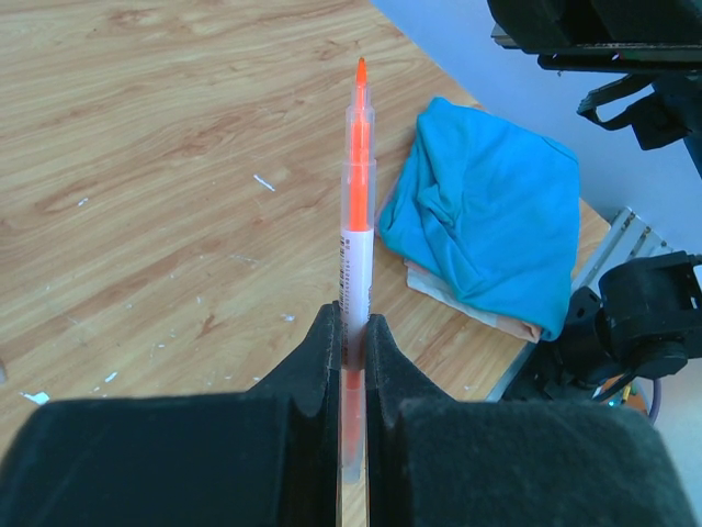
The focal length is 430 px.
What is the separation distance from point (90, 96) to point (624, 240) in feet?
2.200

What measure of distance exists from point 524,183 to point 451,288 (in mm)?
208

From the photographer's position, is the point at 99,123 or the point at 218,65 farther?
the point at 218,65

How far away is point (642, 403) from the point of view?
1.474 feet

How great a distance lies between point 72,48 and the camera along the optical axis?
1.394ft

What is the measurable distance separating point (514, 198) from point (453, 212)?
10.5cm

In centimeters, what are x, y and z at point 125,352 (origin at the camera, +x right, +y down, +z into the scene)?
(-16.8, 6.2, 30.7)

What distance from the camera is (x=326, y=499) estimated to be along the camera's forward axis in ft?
0.214

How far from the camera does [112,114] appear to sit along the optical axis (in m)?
0.403

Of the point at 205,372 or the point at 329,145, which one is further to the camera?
the point at 329,145

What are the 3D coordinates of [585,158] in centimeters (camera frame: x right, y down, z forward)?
(34.1, -16.3, 63.7)

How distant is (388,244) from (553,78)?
403 millimetres

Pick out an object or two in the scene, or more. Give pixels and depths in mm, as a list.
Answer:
- orange pen (358, 188): 117 mm

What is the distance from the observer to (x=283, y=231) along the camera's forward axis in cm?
40.5

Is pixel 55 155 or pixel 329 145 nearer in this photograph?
pixel 55 155

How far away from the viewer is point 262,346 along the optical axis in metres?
0.345

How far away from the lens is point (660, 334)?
1.042 ft

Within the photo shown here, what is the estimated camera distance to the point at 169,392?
30.5cm
